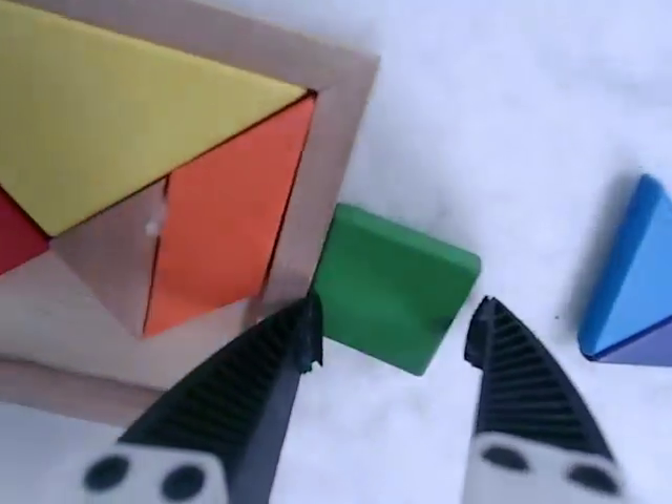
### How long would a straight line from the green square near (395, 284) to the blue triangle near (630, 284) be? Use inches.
2.3

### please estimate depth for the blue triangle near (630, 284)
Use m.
0.121

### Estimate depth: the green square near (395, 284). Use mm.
125

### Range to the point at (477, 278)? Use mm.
122

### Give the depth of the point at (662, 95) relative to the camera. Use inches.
4.2

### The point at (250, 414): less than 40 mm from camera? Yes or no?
No.

